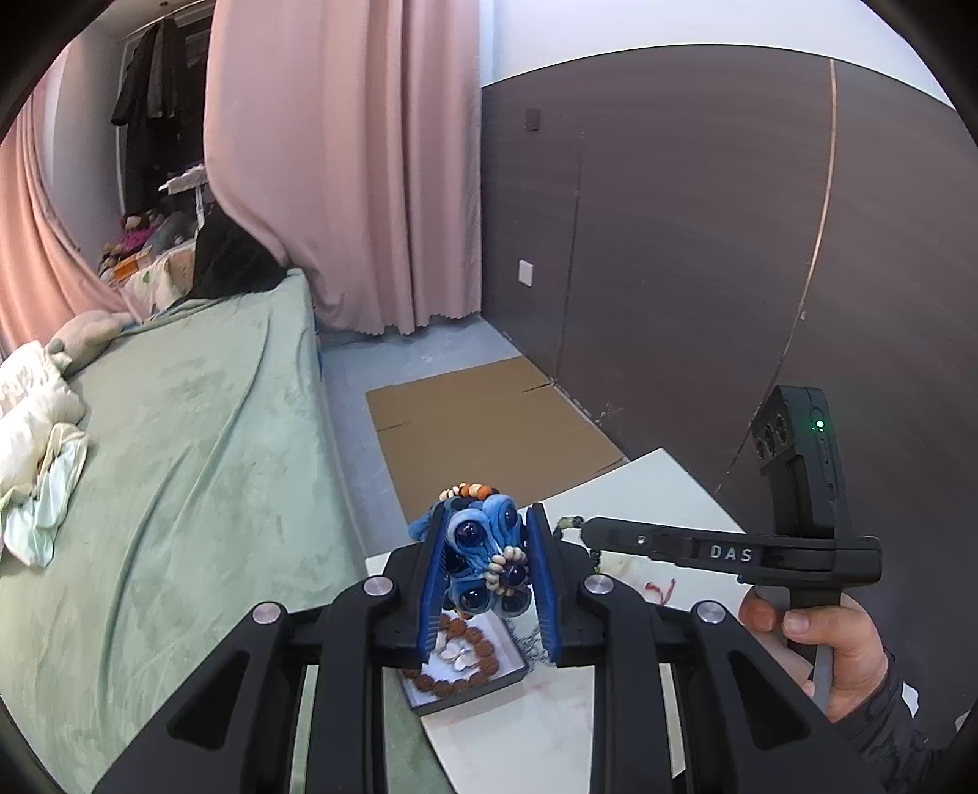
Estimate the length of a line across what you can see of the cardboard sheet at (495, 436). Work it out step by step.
Actual size: about 69.0 cm
Edge pixels: (386, 462), (583, 416)
Size in pixels = sqrt((583 - 386)^2 + (462 - 416)^2) = 202 px
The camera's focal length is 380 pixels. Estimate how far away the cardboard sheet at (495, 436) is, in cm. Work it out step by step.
Distance = focal length * actual size / size in pixels = 380 * 69.0 / 202 = 129.8 cm
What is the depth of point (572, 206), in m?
1.04
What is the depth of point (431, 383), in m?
1.47
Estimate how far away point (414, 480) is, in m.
1.08
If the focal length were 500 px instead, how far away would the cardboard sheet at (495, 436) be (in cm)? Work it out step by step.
Distance = focal length * actual size / size in pixels = 500 * 69.0 / 202 = 170.8 cm
